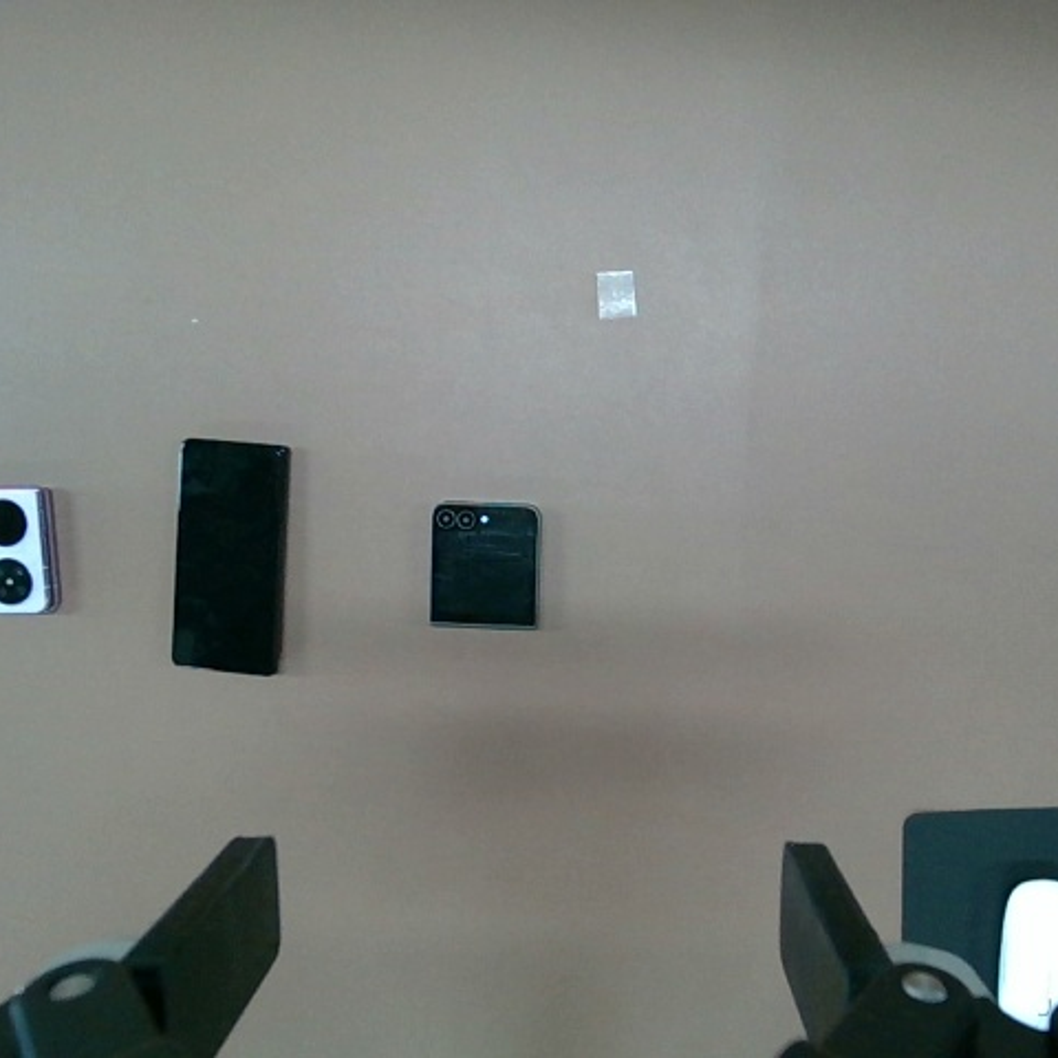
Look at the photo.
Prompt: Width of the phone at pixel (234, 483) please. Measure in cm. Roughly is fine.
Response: 7

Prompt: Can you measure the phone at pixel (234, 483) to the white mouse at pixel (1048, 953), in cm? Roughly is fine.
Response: 65

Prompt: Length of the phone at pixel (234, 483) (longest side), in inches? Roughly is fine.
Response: 6

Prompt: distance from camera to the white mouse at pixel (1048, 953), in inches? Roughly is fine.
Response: 23

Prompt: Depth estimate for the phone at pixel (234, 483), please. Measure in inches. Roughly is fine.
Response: 22

